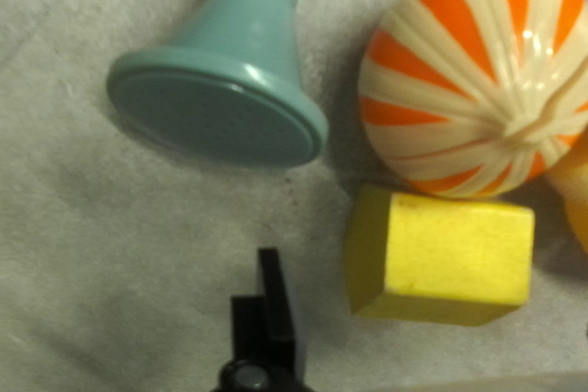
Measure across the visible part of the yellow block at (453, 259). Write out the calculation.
Actual size ≈ 5.1 cm
Opposite edges: (343, 248), (530, 268)
Apparent size = √((530 − 343)² + (268 − 248)²) = 188 px
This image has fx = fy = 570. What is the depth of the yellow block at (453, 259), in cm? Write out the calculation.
Distance = focal length × actual size ÷ apparent size = 570 × 5.1 ÷ 188 = 15.5 cm
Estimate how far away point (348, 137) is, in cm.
16.0
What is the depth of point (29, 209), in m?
0.17
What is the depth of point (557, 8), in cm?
11.3
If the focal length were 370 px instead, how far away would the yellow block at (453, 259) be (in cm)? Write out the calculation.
Distance = focal length × actual size ÷ apparent size = 370 × 5.1 ÷ 188 = 10.0 cm
